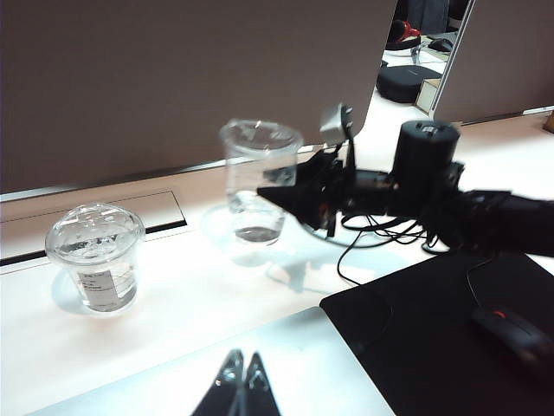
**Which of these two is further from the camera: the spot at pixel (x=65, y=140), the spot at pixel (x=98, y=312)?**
The spot at pixel (x=65, y=140)

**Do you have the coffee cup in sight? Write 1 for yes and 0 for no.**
1

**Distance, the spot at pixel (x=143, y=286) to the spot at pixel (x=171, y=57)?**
About 323mm

